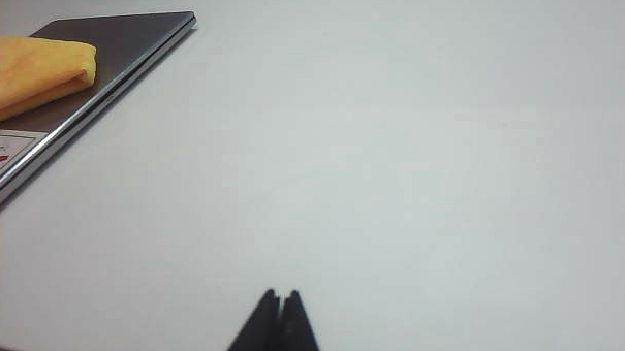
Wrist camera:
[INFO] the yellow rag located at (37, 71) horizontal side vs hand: Left
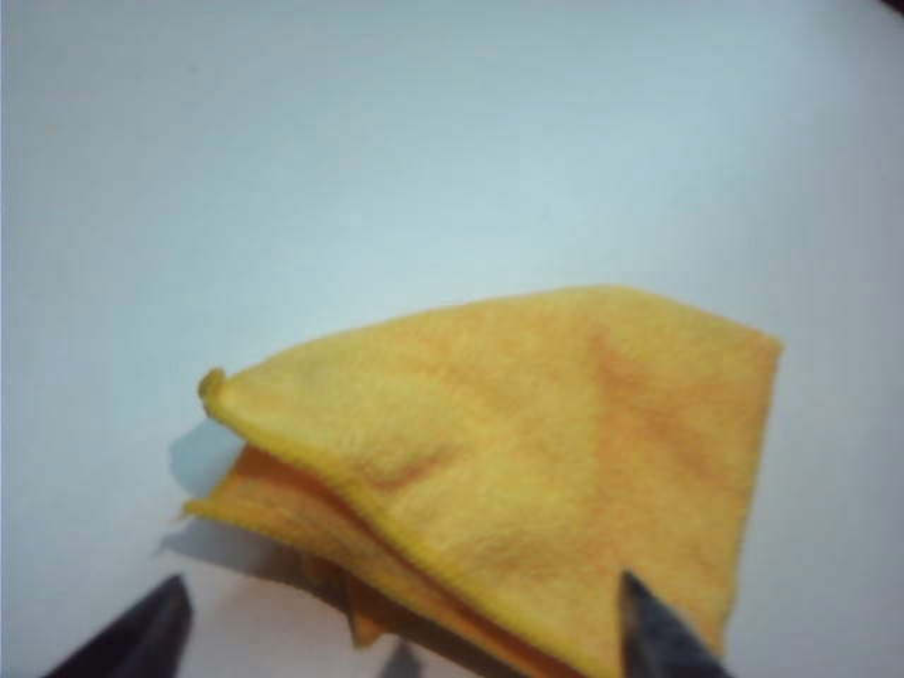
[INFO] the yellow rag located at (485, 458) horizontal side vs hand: Right
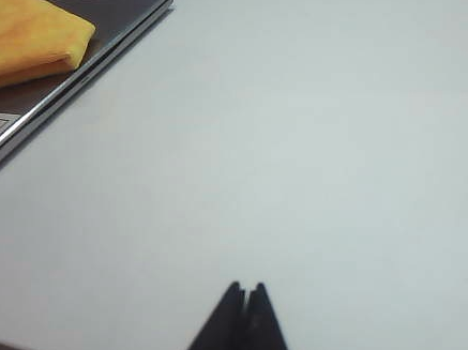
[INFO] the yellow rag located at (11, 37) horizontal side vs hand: Left
